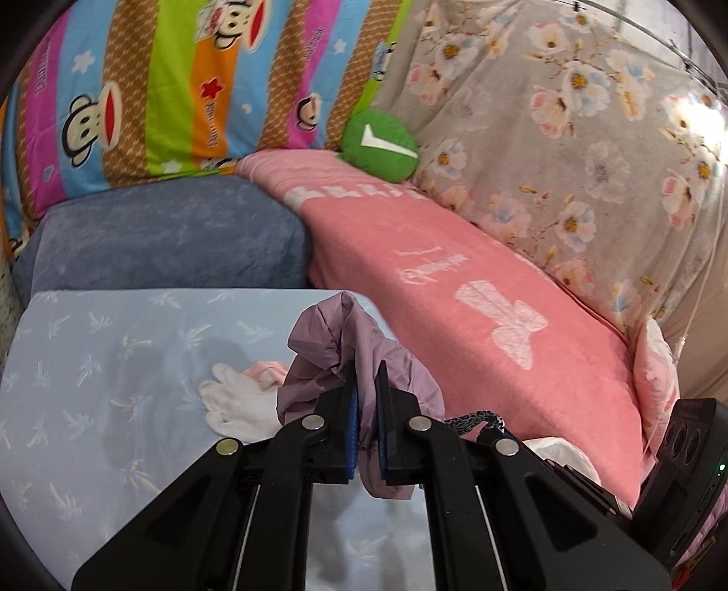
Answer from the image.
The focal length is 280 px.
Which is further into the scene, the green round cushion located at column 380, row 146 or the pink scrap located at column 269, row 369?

Farther: the green round cushion

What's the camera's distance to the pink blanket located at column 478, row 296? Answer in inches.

Maybe 23.2 in.

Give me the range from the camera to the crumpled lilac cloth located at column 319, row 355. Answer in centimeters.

The crumpled lilac cloth located at column 319, row 355 sits about 13.4 cm away.

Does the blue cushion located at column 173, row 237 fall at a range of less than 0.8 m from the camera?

yes

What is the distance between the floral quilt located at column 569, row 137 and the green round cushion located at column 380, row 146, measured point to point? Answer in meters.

roughly 0.752 m

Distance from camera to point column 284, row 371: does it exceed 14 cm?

yes

